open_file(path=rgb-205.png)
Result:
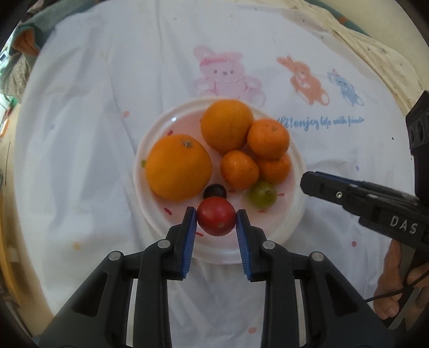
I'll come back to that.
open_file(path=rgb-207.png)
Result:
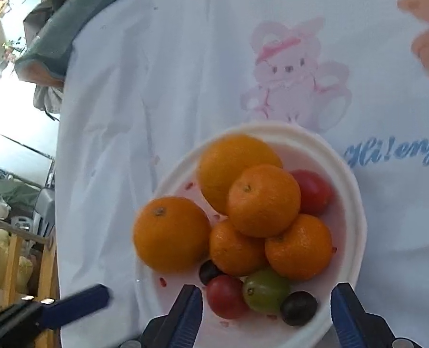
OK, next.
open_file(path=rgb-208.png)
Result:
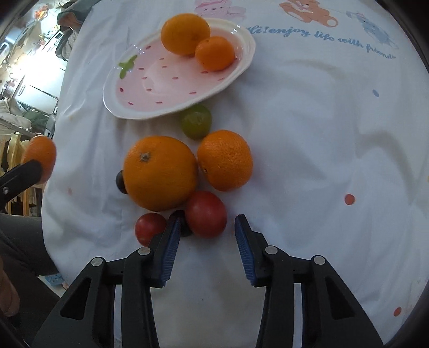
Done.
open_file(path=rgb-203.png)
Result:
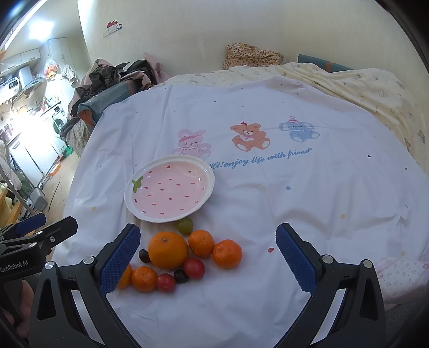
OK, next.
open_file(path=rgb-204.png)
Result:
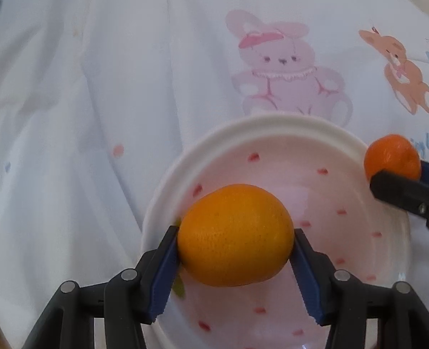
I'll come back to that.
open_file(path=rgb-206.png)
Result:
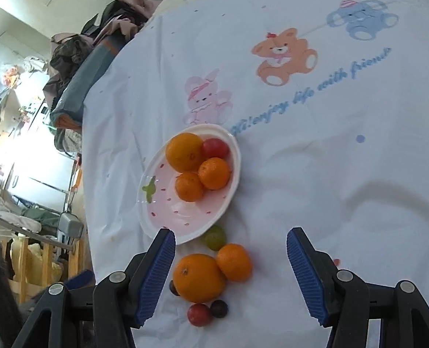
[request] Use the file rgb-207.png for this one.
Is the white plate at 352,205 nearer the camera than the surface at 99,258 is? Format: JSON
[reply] {"estimate": true}
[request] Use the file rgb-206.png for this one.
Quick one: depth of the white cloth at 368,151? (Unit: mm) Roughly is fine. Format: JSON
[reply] {"estimate_mm": 197}
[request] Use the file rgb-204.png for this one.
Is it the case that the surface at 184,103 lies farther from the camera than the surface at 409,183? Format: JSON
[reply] {"estimate": true}
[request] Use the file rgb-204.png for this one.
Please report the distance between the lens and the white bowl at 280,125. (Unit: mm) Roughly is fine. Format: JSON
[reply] {"estimate_mm": 153}
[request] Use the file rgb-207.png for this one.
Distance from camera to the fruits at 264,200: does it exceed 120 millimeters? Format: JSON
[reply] {"estimate": true}
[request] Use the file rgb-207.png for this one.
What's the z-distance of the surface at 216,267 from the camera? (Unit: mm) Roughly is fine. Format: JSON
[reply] {"estimate_mm": 213}
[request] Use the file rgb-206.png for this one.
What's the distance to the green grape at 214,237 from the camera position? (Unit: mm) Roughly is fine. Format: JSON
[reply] {"estimate_mm": 273}
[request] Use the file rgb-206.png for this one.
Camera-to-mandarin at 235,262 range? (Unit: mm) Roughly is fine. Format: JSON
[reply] {"estimate_mm": 225}
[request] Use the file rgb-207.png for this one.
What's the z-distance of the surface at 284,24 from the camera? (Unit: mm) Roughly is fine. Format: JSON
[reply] {"estimate_mm": 292}
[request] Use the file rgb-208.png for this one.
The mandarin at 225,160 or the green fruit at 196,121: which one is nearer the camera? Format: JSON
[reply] {"estimate": "mandarin"}
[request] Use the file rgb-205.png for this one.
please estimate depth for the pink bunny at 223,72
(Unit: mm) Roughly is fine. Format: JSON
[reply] {"estimate_mm": 238}
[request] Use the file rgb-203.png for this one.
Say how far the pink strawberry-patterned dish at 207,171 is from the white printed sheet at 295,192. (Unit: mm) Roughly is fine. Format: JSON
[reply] {"estimate_mm": 193}
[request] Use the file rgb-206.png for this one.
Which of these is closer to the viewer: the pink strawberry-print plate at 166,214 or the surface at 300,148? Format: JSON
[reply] {"estimate": "surface at 300,148"}
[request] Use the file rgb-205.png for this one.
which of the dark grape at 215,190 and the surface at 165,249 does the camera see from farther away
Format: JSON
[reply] {"estimate": "dark grape at 215,190"}
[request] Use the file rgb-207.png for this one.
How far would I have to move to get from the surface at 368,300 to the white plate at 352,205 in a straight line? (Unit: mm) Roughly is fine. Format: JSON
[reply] {"estimate_mm": 60}
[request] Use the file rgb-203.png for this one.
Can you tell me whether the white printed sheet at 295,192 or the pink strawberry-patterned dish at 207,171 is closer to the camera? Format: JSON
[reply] {"estimate": "white printed sheet"}
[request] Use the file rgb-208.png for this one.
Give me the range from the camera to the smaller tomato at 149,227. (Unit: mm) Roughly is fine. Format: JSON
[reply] {"estimate_mm": 124}
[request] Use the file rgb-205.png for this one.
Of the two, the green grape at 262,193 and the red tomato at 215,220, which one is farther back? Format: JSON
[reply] {"estimate": "green grape"}
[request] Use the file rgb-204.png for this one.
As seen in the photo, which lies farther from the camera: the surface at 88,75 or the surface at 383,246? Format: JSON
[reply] {"estimate": "surface at 88,75"}
